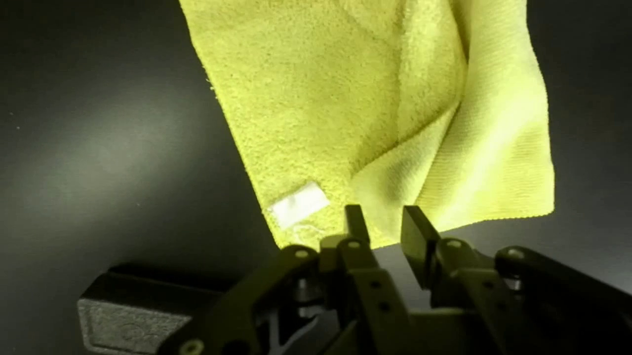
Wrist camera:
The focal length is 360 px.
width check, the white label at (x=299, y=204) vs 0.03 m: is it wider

Nope.

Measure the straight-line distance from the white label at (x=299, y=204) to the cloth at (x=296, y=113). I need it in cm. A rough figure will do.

Approximately 5 cm.

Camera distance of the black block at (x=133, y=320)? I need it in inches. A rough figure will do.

Approximately 10 in.

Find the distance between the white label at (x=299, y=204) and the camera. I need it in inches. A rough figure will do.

Approximately 9 in.

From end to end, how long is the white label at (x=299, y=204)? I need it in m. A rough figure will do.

Approximately 0.03 m.

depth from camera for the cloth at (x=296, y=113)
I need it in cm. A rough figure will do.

Approximately 21 cm.

